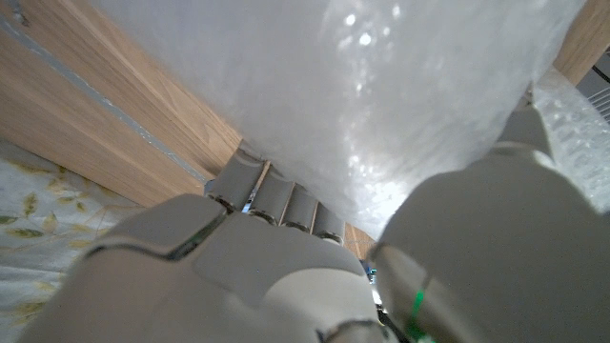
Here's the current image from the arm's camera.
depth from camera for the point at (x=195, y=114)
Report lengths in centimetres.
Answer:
24.6 centimetres.
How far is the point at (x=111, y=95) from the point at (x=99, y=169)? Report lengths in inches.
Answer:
8.9 inches.
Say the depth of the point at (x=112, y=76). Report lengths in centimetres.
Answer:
21.5 centimetres.
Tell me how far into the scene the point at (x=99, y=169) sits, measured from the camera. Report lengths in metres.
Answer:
0.384 metres.
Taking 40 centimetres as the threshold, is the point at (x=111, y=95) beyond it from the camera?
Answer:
No.
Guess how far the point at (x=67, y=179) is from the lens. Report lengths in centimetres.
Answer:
38.9 centimetres.
